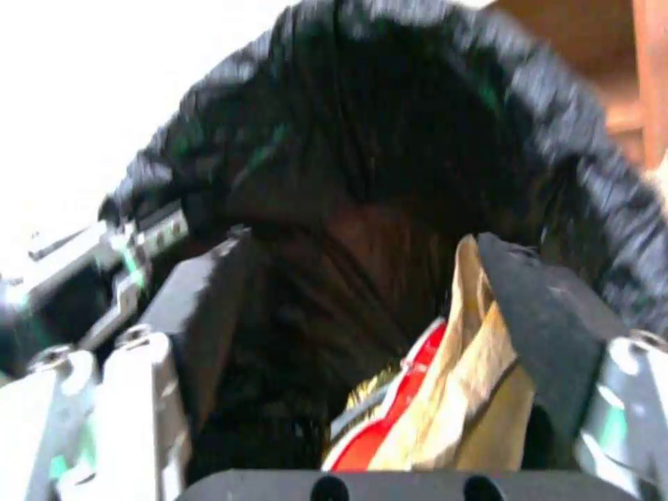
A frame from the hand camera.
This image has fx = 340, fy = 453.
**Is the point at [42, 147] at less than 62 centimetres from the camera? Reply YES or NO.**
YES

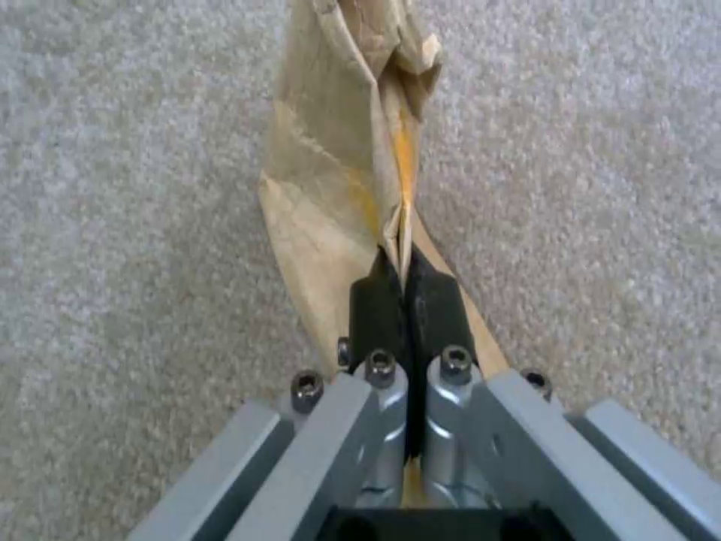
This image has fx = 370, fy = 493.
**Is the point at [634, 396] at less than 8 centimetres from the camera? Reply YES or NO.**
NO

